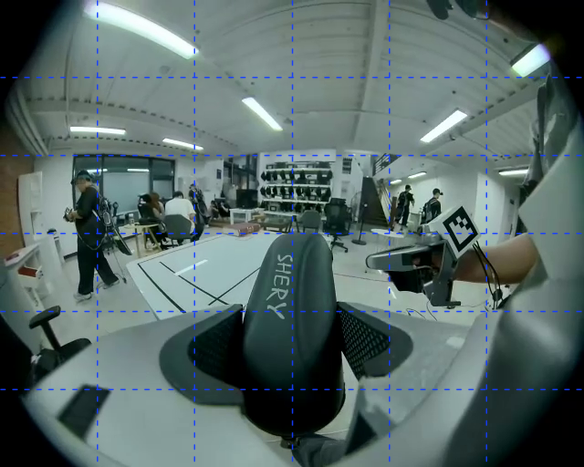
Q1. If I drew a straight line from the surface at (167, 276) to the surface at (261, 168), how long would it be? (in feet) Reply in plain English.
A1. Looks like 19.1 ft.

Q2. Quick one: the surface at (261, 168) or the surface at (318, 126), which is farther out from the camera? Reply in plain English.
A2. I think the surface at (261, 168).

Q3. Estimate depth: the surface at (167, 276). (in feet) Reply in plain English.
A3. Depth: 1.1 ft.

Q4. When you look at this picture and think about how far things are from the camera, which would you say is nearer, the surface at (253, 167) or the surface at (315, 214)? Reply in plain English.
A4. The surface at (315, 214) is closest.

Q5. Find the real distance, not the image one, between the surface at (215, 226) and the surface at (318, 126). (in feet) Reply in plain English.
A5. It comes to 14.5 ft.

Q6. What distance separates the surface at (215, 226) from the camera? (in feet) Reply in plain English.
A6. About 15.0 ft.

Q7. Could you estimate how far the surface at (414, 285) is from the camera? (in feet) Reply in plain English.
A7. Roughly 0.6 ft from the viewpoint.

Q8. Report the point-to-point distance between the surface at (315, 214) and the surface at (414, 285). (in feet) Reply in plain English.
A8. ~9.4 ft

